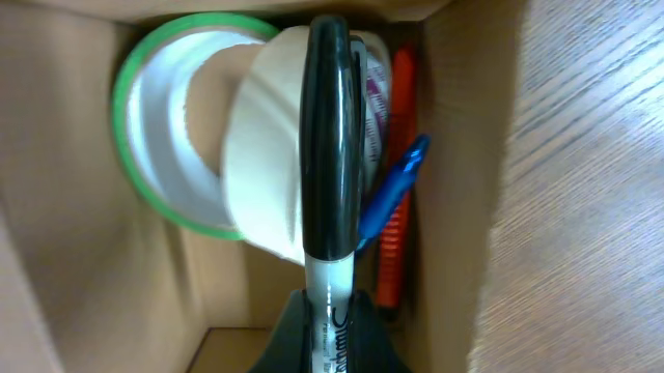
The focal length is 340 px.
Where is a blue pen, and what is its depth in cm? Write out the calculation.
Pixel: (402, 176)
Edge pixels: (380, 186), (401, 200)
Size in pixels = sqrt((401 - 380)^2 + (200 - 186)^2) = 25 px
Physical size ≈ 1.1 cm
Depth = focal length * physical size / size in pixels = 340 * 1.1 / 25 = 15.0 cm
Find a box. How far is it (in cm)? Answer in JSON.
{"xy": [120, 285], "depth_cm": 14.1}
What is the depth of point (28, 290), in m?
0.101
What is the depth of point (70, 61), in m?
0.114
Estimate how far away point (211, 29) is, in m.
0.124
